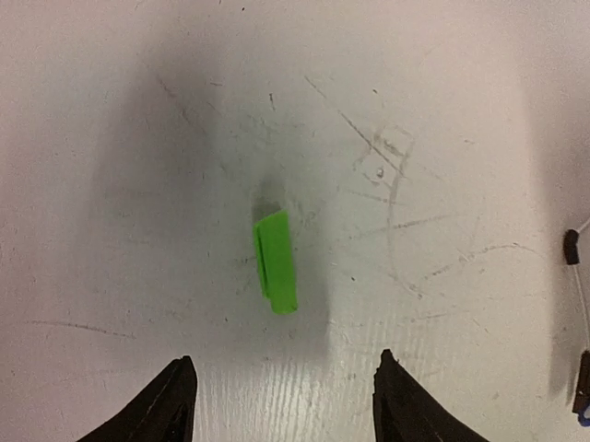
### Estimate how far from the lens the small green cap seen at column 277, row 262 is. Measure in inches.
5.2 inches

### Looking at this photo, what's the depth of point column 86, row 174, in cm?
12.9 centimetres

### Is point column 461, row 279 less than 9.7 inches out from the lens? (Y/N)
Y

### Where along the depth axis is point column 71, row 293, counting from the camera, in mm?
124 millimetres

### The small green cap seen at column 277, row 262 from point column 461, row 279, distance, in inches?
4.1 inches

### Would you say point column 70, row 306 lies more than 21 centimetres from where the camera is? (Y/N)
N

